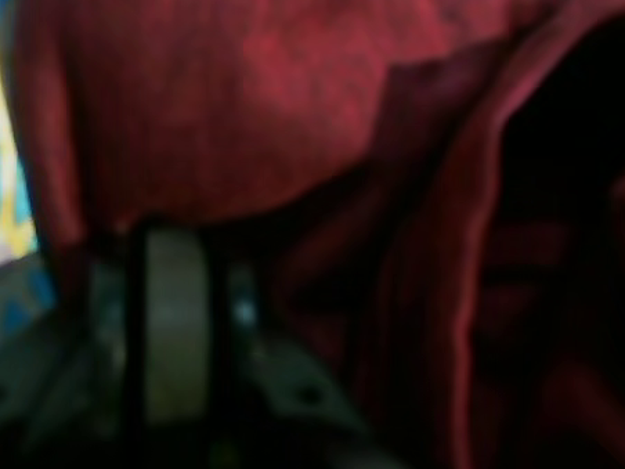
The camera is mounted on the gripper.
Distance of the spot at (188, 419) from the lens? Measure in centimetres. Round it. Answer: 9
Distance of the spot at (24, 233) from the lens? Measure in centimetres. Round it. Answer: 10
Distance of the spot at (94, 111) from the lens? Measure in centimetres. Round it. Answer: 10
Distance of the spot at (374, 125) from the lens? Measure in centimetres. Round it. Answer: 12
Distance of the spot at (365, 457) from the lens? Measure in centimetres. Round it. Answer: 8
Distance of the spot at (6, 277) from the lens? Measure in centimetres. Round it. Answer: 10
